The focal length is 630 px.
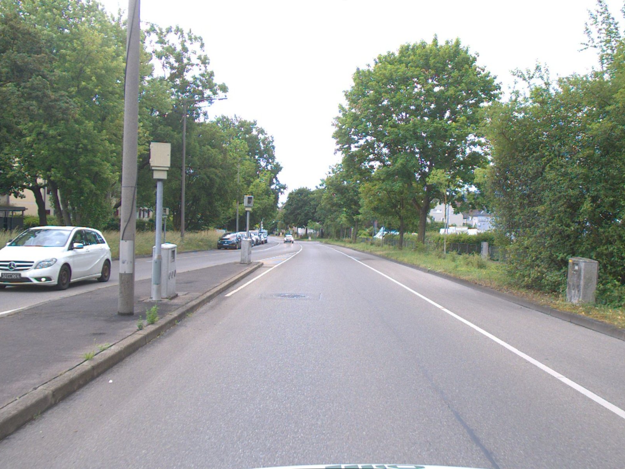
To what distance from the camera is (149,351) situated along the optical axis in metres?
8.10

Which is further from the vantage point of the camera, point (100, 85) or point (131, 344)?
point (100, 85)

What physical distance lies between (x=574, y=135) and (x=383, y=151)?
3526cm

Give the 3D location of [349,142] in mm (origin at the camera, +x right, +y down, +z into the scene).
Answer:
(2668, -6290, 45116)

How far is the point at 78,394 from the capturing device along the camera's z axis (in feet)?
19.5

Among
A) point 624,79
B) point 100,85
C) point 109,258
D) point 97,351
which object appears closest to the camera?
point 97,351

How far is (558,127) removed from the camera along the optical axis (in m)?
14.2

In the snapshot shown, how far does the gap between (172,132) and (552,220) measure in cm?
3930

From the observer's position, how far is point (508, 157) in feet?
52.6

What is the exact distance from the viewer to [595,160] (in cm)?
1294

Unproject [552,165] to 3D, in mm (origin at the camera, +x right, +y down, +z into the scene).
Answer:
(5637, -1555, 14544)

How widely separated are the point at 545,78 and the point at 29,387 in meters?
12.3

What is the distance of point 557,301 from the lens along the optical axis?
13066 mm

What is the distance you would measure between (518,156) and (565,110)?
1.48m

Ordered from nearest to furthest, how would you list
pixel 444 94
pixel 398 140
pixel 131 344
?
pixel 131 344
pixel 444 94
pixel 398 140

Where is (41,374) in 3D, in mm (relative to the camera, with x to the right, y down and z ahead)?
(-2575, 1271, 6151)

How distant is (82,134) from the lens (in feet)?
110

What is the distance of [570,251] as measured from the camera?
1457 cm

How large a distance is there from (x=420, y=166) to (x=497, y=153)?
829 inches

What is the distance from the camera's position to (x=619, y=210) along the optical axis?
1297 centimetres

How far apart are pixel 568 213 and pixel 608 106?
275 cm

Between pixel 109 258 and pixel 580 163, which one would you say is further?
pixel 109 258
